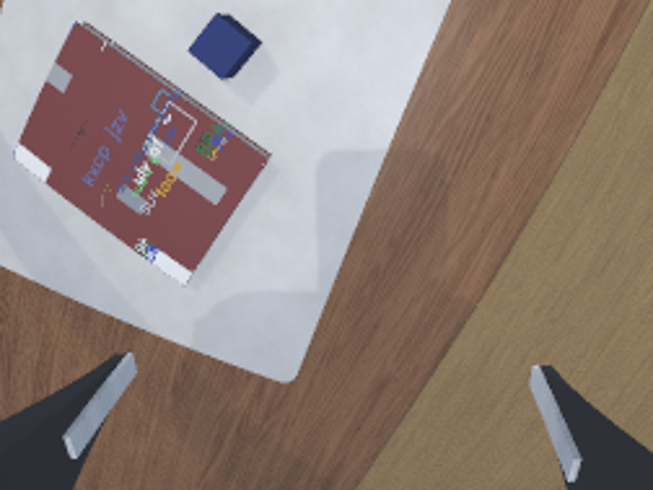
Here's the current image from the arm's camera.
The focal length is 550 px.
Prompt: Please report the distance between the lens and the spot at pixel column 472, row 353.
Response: 1503 millimetres

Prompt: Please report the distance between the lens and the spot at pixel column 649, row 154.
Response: 1238 millimetres

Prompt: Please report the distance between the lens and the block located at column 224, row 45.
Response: 340 millimetres

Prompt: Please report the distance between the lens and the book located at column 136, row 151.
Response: 391 millimetres

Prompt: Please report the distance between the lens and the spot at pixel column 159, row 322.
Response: 460 millimetres

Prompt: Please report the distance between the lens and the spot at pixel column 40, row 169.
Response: 405 millimetres

